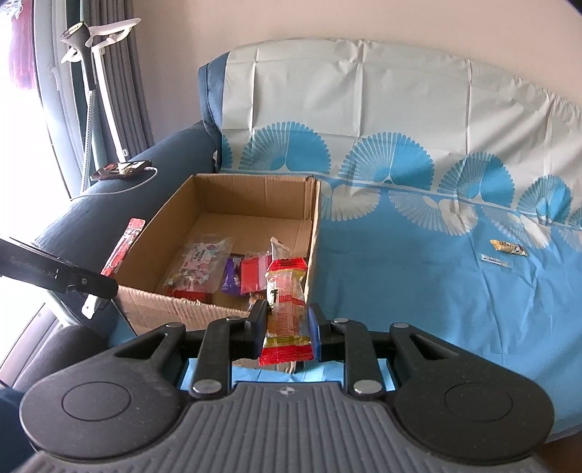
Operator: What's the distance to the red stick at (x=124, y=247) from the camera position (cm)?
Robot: 22
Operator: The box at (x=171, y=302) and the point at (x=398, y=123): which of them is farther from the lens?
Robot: point at (x=398, y=123)
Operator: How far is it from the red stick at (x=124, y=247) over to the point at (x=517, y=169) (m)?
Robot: 0.96
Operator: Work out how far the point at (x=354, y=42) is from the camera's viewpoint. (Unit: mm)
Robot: 597
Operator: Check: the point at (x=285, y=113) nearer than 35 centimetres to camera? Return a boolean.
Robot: false
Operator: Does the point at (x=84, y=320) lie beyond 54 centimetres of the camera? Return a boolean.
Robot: false
